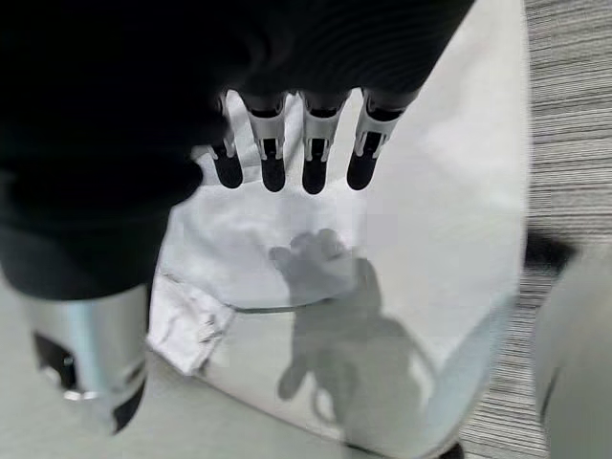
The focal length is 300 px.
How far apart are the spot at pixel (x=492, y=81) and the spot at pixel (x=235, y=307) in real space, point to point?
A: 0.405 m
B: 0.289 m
B
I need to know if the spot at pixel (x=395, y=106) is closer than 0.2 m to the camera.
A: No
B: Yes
B
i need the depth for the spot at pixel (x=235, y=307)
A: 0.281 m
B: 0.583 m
A
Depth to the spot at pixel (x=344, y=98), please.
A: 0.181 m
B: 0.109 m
B
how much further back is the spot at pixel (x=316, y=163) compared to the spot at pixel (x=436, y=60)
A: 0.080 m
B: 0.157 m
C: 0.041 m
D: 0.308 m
A
